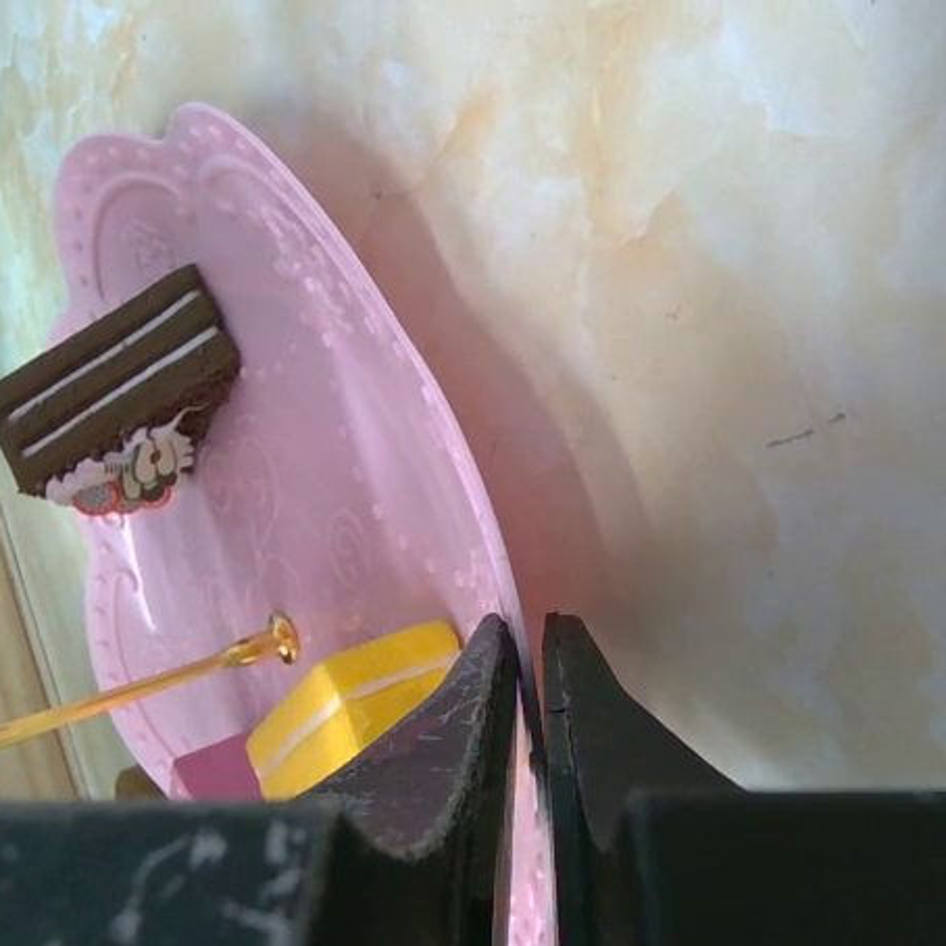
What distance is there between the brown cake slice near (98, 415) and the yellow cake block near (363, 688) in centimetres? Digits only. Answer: 11.6
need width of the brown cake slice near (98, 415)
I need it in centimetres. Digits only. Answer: 4.4
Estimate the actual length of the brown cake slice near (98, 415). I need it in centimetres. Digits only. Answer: 6.6
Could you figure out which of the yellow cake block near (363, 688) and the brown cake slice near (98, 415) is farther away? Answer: brown cake slice
